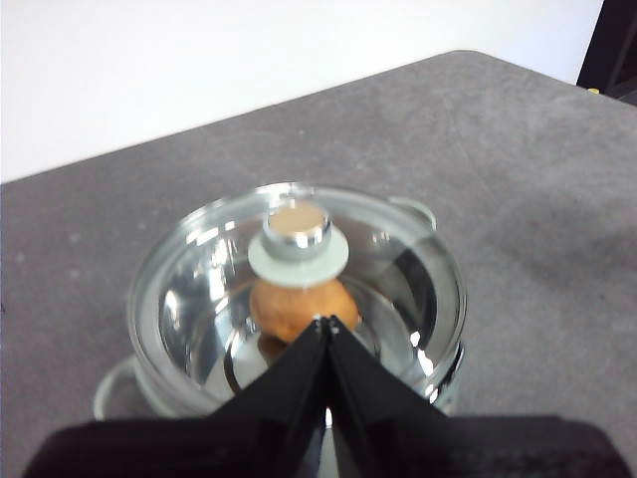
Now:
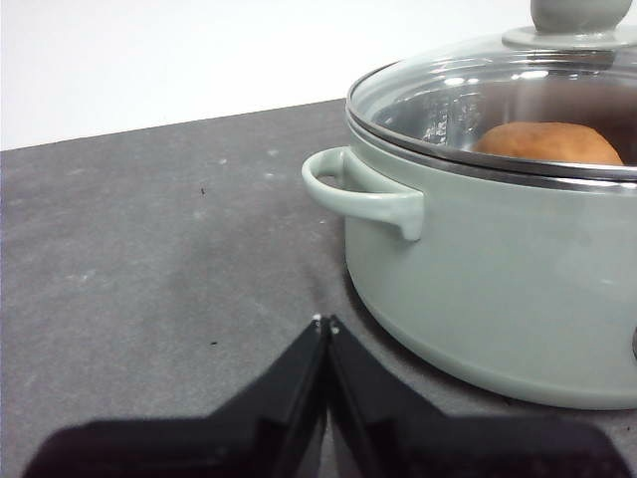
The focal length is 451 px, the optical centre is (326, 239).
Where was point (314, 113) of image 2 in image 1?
[115, 169]
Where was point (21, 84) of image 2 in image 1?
out of view
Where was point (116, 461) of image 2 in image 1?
on the gripper
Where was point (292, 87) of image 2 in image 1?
[85, 139]
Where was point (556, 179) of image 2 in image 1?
hidden
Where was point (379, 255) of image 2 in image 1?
hidden
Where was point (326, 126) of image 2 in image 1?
[131, 192]
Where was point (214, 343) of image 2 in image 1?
out of view
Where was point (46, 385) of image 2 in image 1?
out of view
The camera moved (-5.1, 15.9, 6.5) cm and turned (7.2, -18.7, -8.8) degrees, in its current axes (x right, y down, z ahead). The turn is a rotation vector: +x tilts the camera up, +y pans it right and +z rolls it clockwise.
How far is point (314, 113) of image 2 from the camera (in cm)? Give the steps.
Match in image 1: (115, 169)
Lens distortion: small
Corrected for the turn = (115, 169) rotated by (-7.2, 18.7, 8.8) degrees = (284, 212)
Shift in y = 212 − 113 = 99 px
Pixels from centre = 212 − 239 = -27 px
Depth = (focal length × move down − pixels from centre × move ahead) / shift = (451 × 15.9 − (-27) × 6.5) / 99 = (7170.9 − (-175.5)) / 99 = 7346.4 / 99 = 74.2 cm
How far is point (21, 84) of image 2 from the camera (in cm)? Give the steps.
Match in image 1: out of view, so can't triangulate
Estimated depth ≈ 66.3 cm
